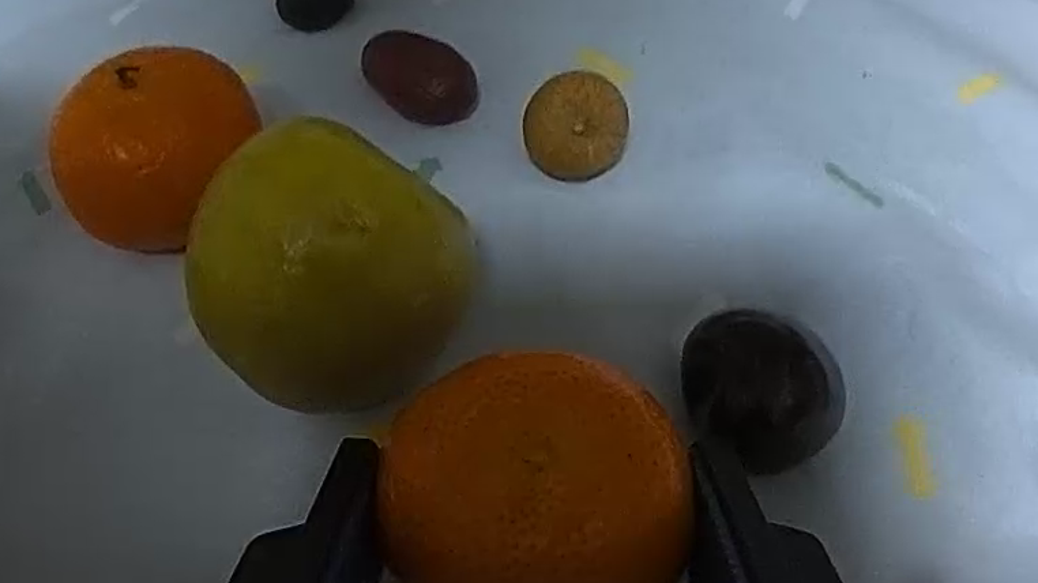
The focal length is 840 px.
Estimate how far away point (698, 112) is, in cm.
18.9
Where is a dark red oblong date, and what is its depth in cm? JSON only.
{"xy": [417, 76], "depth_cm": 18.6}
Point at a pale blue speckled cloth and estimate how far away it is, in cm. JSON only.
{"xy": [996, 59], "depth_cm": 20.3}
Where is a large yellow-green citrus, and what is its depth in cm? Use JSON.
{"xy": [324, 285], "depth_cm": 11.9}
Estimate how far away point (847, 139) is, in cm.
18.3
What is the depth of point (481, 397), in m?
0.106
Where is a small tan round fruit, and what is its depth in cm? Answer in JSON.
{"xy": [574, 123], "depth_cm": 16.9}
